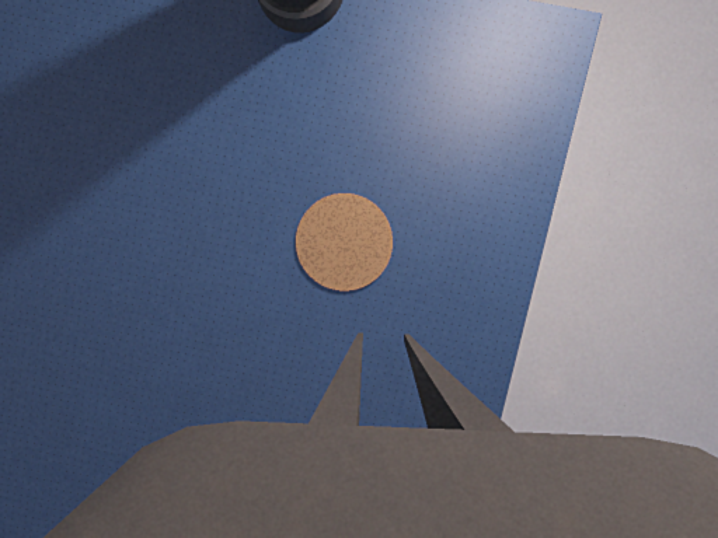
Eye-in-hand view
The photo places pixel column 417, row 130 at a depth of 280 mm.
The depth at the coaster @ column 344, row 241 is 286 mm.
Pixel column 640, row 244 appears at a camera distance of 897 mm.
